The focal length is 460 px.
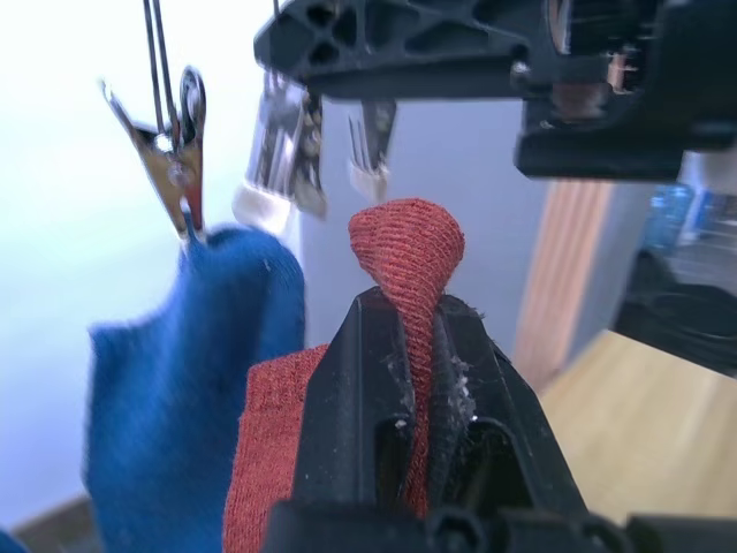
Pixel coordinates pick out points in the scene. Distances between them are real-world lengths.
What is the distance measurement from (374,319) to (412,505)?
0.029m

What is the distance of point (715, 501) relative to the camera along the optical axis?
0.916 ft

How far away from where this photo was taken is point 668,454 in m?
0.314

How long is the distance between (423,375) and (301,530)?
32mm

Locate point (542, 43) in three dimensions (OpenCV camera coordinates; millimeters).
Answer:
(28, -37, 72)

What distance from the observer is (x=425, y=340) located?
0.251 feet

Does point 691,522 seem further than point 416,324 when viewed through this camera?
No

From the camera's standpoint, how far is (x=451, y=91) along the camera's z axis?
0.284 ft

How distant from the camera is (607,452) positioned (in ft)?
1.040

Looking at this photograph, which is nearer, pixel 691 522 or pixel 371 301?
pixel 691 522

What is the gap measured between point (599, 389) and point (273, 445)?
364 millimetres

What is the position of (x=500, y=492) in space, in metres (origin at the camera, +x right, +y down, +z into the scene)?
(0.018, 0.029, 0.060)

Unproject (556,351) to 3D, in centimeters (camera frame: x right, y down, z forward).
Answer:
(18.2, 7.3, 43.4)

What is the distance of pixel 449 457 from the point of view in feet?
0.215

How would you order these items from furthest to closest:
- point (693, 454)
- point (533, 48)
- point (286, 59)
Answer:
point (693, 454), point (286, 59), point (533, 48)

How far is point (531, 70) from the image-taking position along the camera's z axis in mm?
74

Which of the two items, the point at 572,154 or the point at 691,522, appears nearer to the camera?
the point at 691,522

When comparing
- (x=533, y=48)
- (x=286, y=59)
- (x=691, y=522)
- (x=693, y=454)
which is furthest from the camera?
(x=693, y=454)

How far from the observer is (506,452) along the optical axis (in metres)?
0.061

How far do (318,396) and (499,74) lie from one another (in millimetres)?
62

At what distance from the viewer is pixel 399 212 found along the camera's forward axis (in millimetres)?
90

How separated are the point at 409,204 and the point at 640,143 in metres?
0.042

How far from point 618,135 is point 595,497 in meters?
0.283
